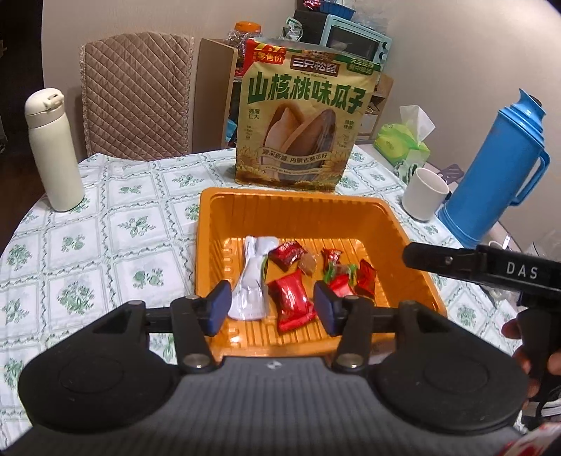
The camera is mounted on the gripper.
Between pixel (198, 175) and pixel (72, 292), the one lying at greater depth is pixel (198, 175).
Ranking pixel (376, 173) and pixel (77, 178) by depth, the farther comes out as pixel (376, 173).
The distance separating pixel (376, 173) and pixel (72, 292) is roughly 630 millimetres.
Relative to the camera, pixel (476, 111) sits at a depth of 803 millimetres.
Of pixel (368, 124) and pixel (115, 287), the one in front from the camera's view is pixel (115, 287).
